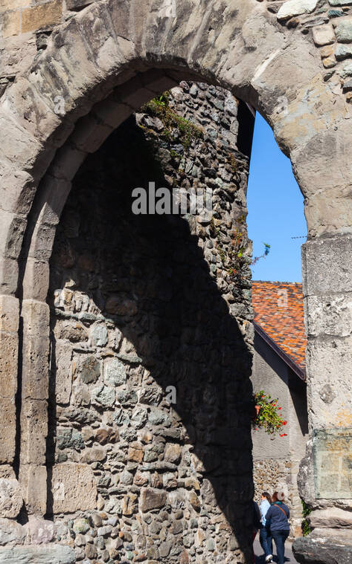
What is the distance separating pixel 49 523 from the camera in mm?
5938

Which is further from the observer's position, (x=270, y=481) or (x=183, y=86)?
(x=270, y=481)

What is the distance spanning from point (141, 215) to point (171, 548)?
8.21 ft

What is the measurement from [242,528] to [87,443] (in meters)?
2.30

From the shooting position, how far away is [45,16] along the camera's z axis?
6035mm

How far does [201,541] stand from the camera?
7.67 meters

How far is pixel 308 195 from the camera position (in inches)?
188

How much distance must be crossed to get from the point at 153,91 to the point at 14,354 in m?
1.89

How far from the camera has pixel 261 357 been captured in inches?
769

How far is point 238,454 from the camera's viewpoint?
8298 millimetres

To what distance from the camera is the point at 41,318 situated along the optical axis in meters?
6.12

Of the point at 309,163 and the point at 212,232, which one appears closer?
the point at 309,163

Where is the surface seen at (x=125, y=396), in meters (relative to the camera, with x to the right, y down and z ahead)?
(-0.36, 0.81, 6.94)

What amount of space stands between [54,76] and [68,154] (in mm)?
523

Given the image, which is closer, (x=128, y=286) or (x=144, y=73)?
(x=144, y=73)

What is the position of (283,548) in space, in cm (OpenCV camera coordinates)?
(159, 392, 1446)

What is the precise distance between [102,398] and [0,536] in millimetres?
1325

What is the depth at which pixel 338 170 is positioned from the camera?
4.70m

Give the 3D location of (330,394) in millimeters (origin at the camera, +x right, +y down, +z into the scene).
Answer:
(714, 523, 4532)

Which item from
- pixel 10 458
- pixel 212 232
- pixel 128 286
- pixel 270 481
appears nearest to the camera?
pixel 10 458

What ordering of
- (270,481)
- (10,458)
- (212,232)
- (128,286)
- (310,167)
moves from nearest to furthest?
1. (310,167)
2. (10,458)
3. (128,286)
4. (212,232)
5. (270,481)

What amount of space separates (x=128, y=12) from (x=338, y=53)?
4.66ft

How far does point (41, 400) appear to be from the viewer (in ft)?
19.9
